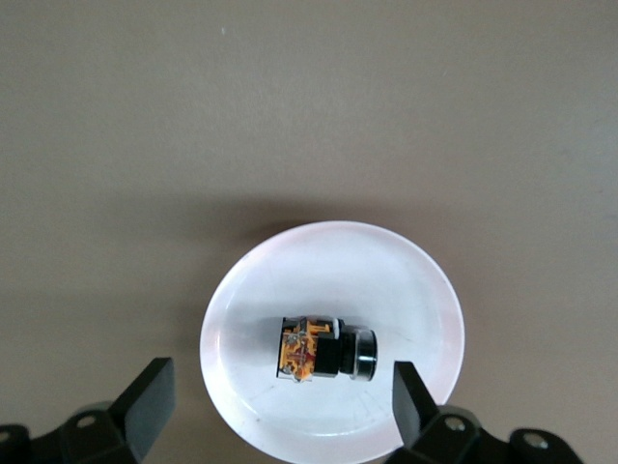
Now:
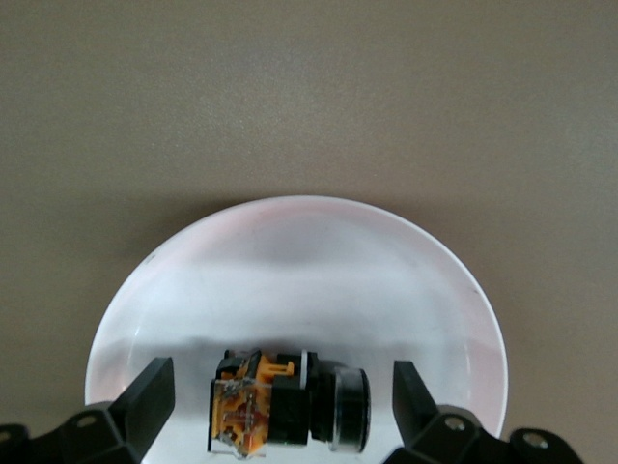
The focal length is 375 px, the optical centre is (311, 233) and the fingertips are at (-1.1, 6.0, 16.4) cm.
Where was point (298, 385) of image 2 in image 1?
[334, 337]
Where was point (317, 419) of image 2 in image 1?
[344, 358]
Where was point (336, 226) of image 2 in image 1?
[358, 239]
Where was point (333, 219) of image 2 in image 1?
[356, 234]
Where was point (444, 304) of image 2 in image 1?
[425, 289]
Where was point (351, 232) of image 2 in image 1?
[367, 243]
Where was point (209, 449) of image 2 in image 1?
[277, 375]
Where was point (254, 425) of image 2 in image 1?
[305, 361]
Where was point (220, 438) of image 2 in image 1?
[284, 369]
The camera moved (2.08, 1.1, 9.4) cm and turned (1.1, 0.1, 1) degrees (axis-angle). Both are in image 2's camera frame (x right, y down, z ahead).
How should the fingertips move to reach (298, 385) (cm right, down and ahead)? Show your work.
In image 1: (334, 337)
Lens distortion: small
Corrected for the turn = (334, 337) rotated by (-1.1, -0.1, -1) degrees = (335, 344)
Parallax in y = 344 - 385 = -41 px
Pixels from centre = 344 - 233 = 111 px
Depth = (focal length * move down - pixels from centre * move ahead) / parallax = (375 * 1.1 - 111 * 9.4) / (-41) = (412.5 - 1043.4) / (-41) = -630.9 / (-41) = 15.4 cm
Right of the camera = (x - centre x) * depth / focal length = (298 - 311) * 15.4 / 375 = -0.5 cm
Down from the camera = (y - centre y) * depth / focal length = (385 - 233) * 15.4 / 375 = 6.2 cm
From the fingertips = (right, down, depth) - fingertips = (-0.5, 6.2, 15.4) - (-1.1, 6.0, 16.4) = (0.6, 0.2, -1.0) cm
Between the fingers? yes
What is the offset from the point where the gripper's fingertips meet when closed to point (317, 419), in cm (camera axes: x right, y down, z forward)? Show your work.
In image 1: (344, 358)
Lens distortion: small
Corrected for the turn = (344, 358) rotated by (-1.1, -0.1, -1) degrees = (346, 365)
Parallax in y = 365 - 419 = -54 px
Pixels from centre = 365 - 233 = 132 px
Depth = (focal length * move down - pixels from centre * move ahead) / parallax = (375 * 1.1 - 132 * 9.4) / (-54) = (412.5 - 1240.8) / (-54) = -828.3 / (-54) = 15.3 cm
Right of the camera = (x - centre x) * depth / focal length = (317 - 311) * 15.3 / 375 = 0.2 cm
Down from the camera = (y - centre y) * depth / focal length = (419 - 233) * 15.3 / 375 = 7.6 cm
From the fingertips = (right, down, depth) - fingertips = (0.2, 7.6, 15.3) - (-1.1, 6.0, 16.4) = (1.3, 1.6, -1.1) cm
Between the fingers? maybe
